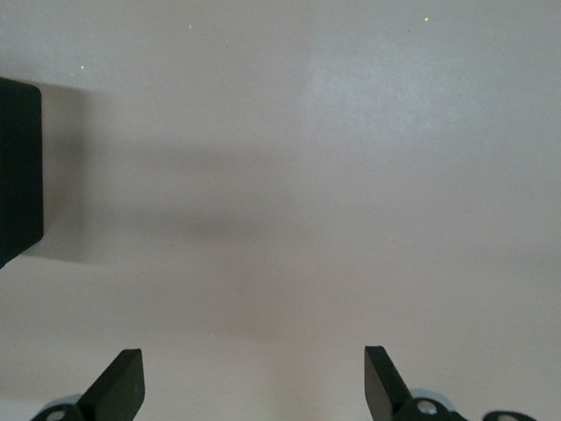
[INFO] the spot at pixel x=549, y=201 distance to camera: 52.6 centimeters
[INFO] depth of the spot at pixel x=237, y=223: 54.5 centimeters
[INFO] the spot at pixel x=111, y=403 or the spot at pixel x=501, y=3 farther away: the spot at pixel x=501, y=3
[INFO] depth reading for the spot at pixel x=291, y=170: 52.5 centimeters
